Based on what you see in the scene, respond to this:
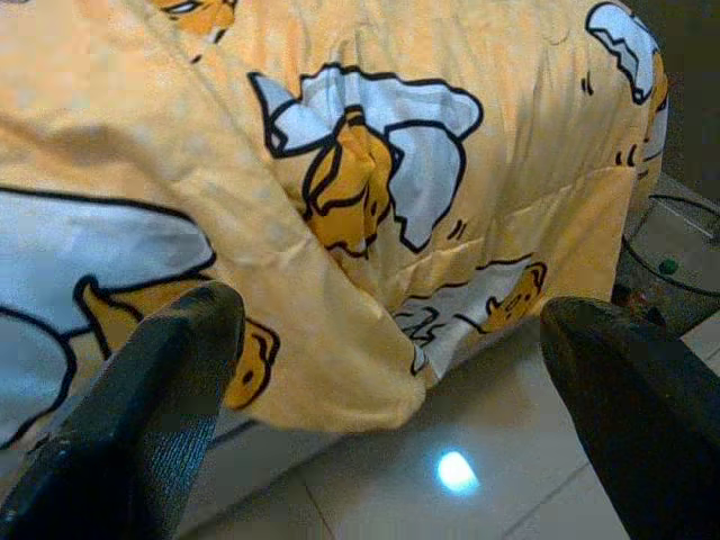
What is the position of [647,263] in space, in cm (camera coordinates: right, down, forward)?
(59.4, -1.2, 94.1)

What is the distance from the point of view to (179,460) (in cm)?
7.3

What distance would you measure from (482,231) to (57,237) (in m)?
0.366

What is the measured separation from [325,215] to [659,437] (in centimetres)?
27.7

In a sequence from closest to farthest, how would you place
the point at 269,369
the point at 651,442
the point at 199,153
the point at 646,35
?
1. the point at 651,442
2. the point at 199,153
3. the point at 269,369
4. the point at 646,35

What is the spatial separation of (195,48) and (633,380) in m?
0.345

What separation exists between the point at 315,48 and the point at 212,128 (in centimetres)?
12.4

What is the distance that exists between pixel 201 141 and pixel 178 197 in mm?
38

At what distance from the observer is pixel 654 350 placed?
0.234ft

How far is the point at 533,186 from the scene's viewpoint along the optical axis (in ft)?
1.639

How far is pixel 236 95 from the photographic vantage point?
0.311 metres

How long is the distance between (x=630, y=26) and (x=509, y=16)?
16.4 centimetres

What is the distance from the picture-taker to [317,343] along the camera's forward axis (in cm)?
35.0

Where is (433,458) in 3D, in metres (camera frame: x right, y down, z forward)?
(0.131, 0.332, 0.808)

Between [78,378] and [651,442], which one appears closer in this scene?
[651,442]

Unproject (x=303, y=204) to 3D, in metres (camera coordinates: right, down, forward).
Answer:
(-0.040, -0.046, 0.326)

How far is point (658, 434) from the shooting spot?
0.218ft

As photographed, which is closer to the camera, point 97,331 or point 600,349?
point 600,349

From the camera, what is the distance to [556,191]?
0.534 m

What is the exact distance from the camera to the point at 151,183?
28.6 centimetres

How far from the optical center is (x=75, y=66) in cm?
28.4

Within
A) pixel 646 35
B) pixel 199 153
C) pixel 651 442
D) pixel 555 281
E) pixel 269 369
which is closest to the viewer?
pixel 651 442

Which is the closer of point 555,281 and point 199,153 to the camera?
point 199,153
